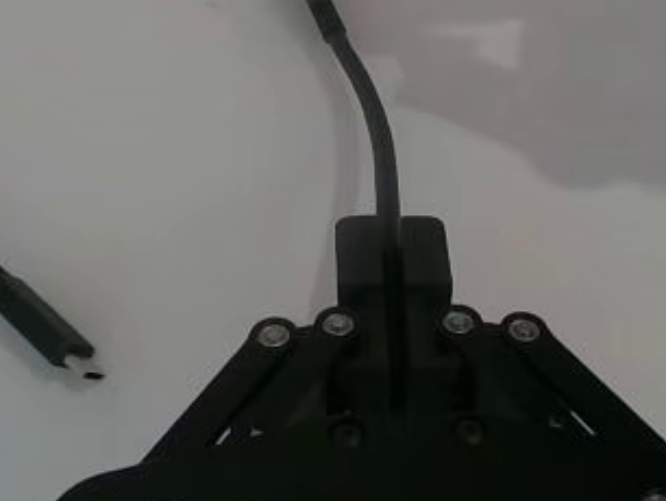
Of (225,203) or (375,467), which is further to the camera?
(225,203)

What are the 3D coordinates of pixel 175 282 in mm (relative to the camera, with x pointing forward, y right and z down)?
(202, -36, 7)

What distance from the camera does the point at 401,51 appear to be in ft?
0.775

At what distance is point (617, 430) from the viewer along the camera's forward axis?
0.130 meters

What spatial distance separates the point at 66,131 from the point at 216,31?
0.174 feet

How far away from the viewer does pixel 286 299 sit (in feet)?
0.645

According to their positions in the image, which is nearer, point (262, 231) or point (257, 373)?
point (257, 373)

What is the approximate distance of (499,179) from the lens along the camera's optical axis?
20.7 cm

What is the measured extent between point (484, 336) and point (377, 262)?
0.025m

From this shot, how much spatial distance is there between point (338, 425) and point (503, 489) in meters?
0.023

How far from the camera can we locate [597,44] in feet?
0.747

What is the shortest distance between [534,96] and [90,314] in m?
0.123

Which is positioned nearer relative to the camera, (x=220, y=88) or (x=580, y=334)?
(x=580, y=334)

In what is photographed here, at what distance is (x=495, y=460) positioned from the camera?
0.361 feet

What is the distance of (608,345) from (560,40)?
93 millimetres

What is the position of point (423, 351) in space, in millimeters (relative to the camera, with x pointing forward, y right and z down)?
(149, 16, 17)

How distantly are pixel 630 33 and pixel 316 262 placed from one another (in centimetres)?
10.9

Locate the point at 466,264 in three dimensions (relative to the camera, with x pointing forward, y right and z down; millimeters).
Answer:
(193, 30, 3)

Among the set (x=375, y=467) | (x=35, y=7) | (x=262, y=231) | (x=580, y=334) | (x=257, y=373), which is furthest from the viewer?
(x=35, y=7)

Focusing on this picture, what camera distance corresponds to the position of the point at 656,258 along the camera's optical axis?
189 millimetres

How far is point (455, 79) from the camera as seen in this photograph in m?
0.228

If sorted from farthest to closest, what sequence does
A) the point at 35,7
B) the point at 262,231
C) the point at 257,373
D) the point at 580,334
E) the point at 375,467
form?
the point at 35,7 → the point at 262,231 → the point at 580,334 → the point at 257,373 → the point at 375,467

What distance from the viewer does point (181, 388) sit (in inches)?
7.35
